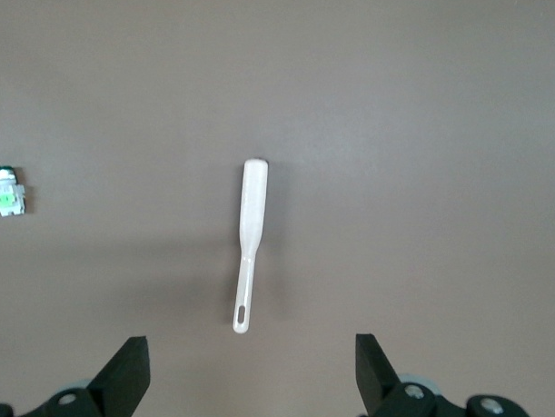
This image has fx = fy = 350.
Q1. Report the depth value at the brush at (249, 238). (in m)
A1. 0.566 m.

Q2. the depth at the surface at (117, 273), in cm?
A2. 62.4 cm.

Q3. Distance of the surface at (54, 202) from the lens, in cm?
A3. 61.5 cm.

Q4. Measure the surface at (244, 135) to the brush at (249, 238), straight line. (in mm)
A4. 181 mm.

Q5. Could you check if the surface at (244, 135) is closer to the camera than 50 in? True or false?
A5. True.

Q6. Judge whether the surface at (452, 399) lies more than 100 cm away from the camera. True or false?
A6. False.

